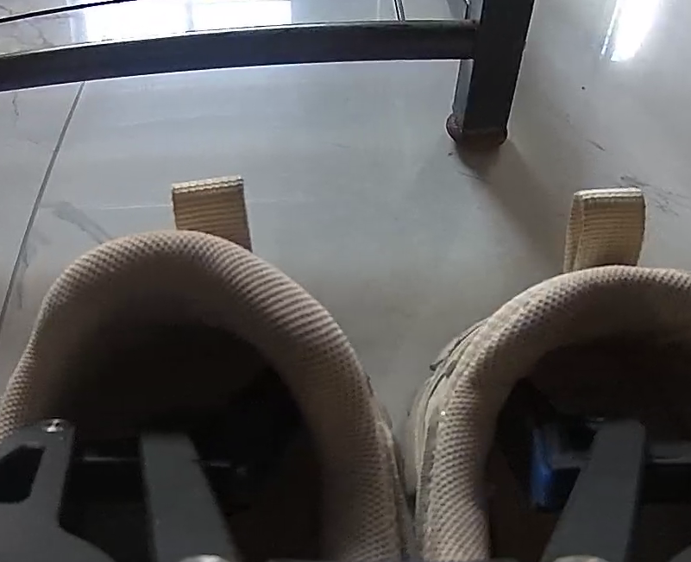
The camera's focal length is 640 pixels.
I need to know which is nearer the camera, the spot at (70, 126) or the spot at (366, 549).
spot at (366, 549)

how far away is the spot at (375, 285) from the camera in this shot
Answer in mm. Digits only.
229

What's the depth to the spot at (417, 101) (mm)? Digits only.
285

